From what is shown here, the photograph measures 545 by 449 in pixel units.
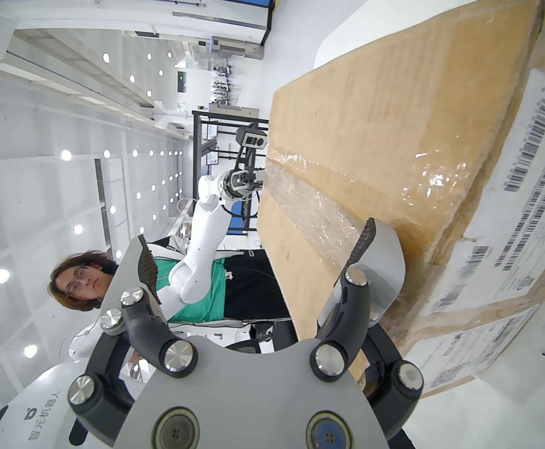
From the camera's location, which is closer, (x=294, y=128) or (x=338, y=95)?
(x=338, y=95)

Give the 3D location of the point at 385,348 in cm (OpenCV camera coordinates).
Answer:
(4.9, 5.1, 7.9)

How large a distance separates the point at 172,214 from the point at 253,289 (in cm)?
607.3

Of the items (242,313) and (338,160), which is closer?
(338,160)

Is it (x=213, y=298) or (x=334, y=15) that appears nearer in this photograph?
(x=213, y=298)

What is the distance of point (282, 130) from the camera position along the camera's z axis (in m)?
0.29

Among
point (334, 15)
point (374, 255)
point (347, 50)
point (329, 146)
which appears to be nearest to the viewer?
point (374, 255)

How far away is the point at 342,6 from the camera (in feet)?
4.98

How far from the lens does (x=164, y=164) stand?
6.04 meters

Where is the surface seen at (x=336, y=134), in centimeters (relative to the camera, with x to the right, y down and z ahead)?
(6.0, -7.1, 16.4)

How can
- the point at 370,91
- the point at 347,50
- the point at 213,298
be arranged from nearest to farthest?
1. the point at 370,91
2. the point at 347,50
3. the point at 213,298

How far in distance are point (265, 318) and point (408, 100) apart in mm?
1045

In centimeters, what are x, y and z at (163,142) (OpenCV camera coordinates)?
(-287.7, -228.7, 590.7)

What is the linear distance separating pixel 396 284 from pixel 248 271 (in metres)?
0.99

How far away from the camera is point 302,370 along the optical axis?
5.7 centimetres

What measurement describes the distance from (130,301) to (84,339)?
61.5 cm

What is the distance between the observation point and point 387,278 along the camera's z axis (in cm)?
8.2

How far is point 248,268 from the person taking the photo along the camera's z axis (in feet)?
3.42

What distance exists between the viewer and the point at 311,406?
53mm

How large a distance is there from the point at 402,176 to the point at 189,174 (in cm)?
663.6

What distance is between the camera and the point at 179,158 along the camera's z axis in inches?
238.20

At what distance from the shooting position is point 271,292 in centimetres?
102.6

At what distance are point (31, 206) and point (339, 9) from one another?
4.67 metres
